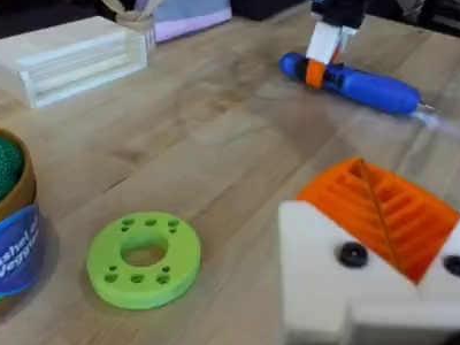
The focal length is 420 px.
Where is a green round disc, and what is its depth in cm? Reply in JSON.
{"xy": [133, 286], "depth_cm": 30.7}
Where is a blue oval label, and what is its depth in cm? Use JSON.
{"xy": [0, 266], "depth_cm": 27.1}
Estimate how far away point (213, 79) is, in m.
0.629
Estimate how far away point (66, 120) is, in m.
0.515
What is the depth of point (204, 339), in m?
0.300
